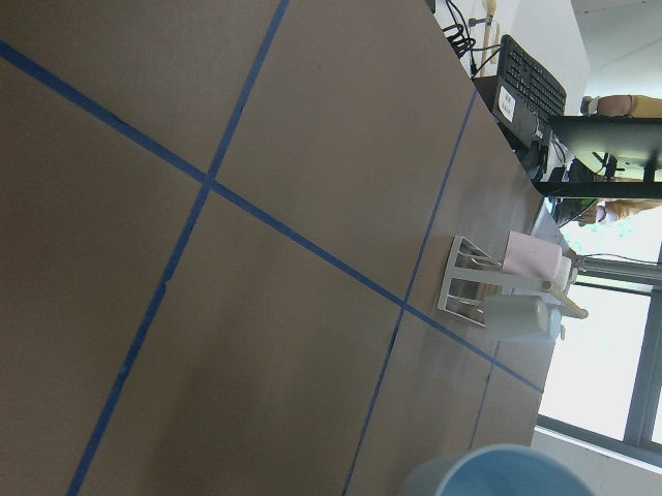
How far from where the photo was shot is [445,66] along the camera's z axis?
0.747 meters

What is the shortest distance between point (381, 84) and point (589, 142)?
68.2cm

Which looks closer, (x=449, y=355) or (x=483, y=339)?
(x=449, y=355)

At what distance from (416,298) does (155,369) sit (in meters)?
0.442

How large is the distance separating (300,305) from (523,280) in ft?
1.236

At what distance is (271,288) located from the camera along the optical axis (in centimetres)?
53.7

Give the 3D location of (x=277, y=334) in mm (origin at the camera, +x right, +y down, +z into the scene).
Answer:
(-62, 96, 552)

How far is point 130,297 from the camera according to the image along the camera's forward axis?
16.41 inches

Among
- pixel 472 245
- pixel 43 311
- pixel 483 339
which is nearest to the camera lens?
pixel 43 311

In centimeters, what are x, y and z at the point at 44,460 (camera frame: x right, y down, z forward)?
(-22.7, 16.7, 38.0)

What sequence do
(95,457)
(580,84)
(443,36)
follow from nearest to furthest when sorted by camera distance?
(95,457), (443,36), (580,84)

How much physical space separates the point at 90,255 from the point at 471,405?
0.816 meters

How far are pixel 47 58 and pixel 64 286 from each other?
171 mm

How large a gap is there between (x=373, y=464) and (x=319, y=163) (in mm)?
467

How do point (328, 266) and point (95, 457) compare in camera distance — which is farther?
point (328, 266)

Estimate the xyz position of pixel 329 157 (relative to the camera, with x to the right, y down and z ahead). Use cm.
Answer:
(-0.3, -11.3, 58.1)

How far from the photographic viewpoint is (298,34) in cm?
52.2

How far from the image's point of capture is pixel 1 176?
0.336 m

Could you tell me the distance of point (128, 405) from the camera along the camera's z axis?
0.427 m

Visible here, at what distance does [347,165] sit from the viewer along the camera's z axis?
60.5 centimetres

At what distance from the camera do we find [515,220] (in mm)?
1035

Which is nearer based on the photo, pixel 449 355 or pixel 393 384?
pixel 393 384

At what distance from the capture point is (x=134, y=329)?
16.67 inches
